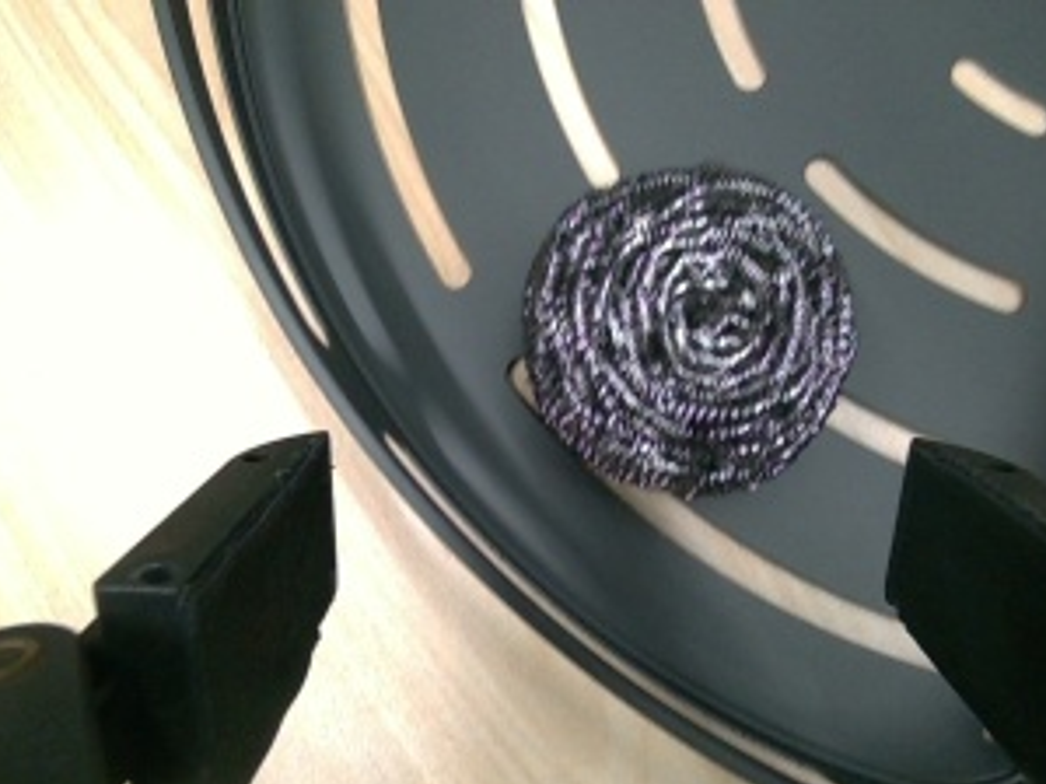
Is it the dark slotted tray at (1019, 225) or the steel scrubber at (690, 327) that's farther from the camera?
The more distant is the dark slotted tray.
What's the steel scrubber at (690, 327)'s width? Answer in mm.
About 59 mm, judging by the image.
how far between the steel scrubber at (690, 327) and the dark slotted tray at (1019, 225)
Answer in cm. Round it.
approx 10 cm
